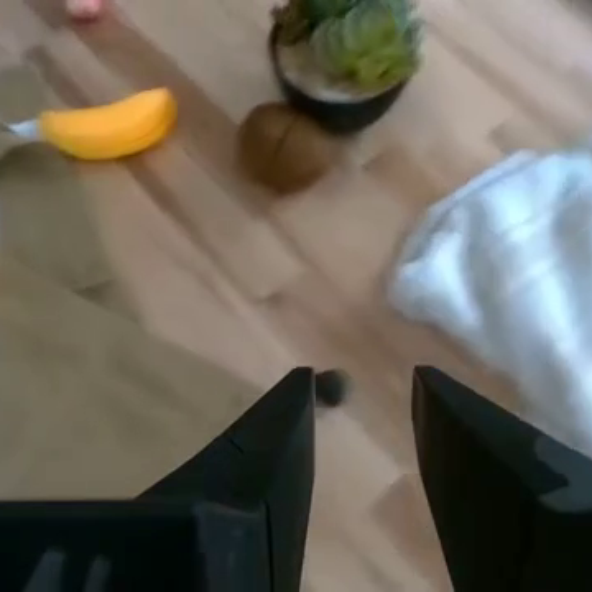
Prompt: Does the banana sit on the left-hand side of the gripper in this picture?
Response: yep

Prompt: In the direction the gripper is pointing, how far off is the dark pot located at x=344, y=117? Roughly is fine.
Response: 285 millimetres

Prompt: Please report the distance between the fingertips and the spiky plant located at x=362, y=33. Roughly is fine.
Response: 297 millimetres

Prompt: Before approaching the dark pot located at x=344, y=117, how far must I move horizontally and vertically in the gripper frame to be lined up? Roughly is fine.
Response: right 5 millimetres, up 43 millimetres

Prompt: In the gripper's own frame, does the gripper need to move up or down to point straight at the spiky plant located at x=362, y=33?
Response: up

